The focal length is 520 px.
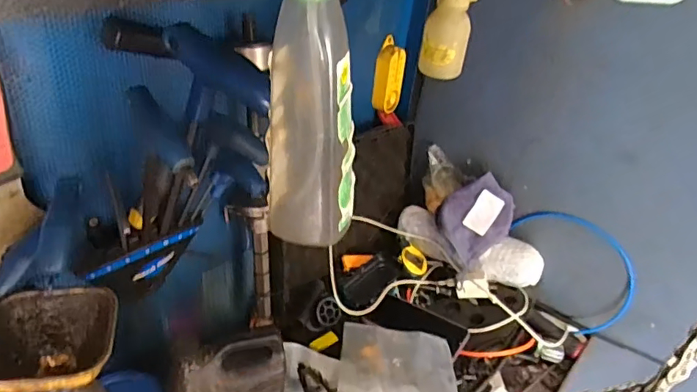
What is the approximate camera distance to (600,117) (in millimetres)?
759

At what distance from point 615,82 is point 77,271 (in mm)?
712

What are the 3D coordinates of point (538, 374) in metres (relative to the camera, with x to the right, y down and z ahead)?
(0.299, 0.279, 0.817)

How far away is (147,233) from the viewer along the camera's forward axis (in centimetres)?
52.5

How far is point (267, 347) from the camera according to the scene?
1.955 feet

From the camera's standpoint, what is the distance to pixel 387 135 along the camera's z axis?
0.844 metres

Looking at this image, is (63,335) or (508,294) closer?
(63,335)

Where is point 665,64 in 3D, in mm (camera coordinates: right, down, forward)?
(402, -167, 662)

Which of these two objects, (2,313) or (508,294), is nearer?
(2,313)

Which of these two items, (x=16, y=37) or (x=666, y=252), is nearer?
(x=16, y=37)

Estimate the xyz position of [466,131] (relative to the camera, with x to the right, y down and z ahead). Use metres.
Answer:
(0.206, -0.112, 0.912)

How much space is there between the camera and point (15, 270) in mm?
438

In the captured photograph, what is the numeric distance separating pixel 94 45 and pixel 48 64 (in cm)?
4.1

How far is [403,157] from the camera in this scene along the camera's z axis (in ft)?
3.036

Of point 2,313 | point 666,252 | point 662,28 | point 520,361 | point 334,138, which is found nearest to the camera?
point 334,138

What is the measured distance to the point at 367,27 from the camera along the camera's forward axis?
0.801 m

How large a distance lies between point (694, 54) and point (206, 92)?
22.69 inches

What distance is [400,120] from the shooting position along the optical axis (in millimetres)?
897

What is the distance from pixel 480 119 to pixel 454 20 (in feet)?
1.491

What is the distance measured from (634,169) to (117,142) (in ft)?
2.206

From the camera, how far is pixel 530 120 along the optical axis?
0.843 m

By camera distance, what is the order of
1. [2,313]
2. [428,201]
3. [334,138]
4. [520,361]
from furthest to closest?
[428,201]
[520,361]
[2,313]
[334,138]

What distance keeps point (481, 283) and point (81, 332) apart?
591 mm
